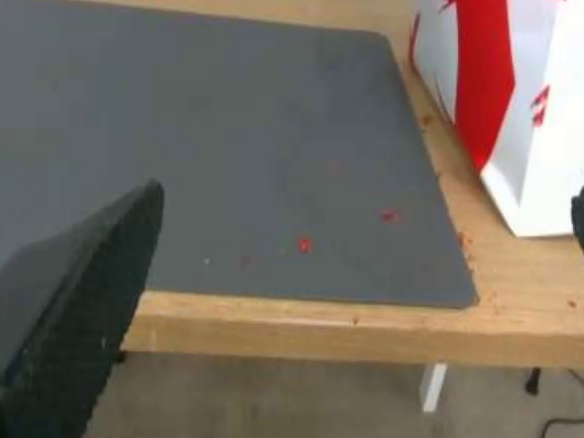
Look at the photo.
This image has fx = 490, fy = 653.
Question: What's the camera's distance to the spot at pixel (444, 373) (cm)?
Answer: 132.0 centimeters

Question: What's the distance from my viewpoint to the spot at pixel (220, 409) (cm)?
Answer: 126.3 centimeters

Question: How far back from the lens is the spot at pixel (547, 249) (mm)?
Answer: 331 millimeters

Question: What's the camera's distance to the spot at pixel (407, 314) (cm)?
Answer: 28.3 centimeters

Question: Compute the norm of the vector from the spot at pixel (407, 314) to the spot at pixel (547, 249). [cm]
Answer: 12.3 centimeters

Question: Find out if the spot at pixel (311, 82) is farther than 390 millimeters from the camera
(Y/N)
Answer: Y

